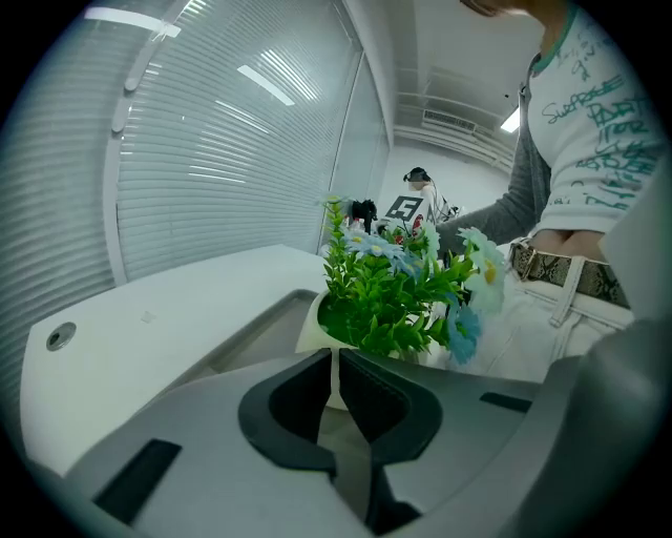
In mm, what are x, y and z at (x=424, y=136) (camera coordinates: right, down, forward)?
(1601, -2447, 2137)

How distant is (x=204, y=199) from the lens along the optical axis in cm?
38.4

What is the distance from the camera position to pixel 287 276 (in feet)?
1.285

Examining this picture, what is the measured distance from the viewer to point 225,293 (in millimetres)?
265

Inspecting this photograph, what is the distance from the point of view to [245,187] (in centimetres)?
50.4

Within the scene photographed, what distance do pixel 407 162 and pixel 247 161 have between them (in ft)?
10.830

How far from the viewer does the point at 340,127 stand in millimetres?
880

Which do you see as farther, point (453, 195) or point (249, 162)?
point (453, 195)

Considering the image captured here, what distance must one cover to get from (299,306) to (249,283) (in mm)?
138

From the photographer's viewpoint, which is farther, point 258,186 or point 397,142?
point 397,142

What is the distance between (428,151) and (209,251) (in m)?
3.841

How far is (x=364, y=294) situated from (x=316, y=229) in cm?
104.9

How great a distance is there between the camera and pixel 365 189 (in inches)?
75.38

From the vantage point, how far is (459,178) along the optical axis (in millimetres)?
2402

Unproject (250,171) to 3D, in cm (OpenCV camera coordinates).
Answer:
(-32.2, -37.1, 49.5)

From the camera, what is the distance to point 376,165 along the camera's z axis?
79.47 inches

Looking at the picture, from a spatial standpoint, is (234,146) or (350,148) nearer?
(234,146)
